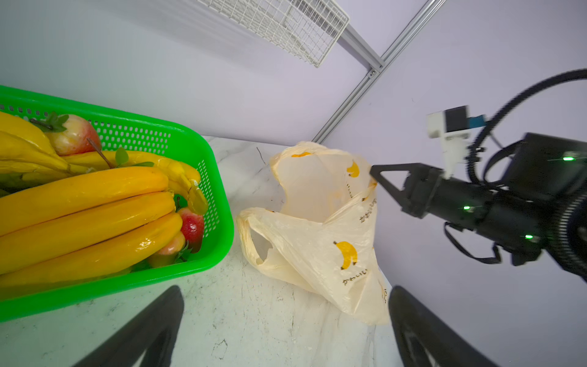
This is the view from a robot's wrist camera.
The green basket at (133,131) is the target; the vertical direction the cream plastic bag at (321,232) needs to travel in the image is up.
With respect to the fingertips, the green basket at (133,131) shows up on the left side of the frame.
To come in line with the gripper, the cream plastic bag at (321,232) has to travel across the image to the left.
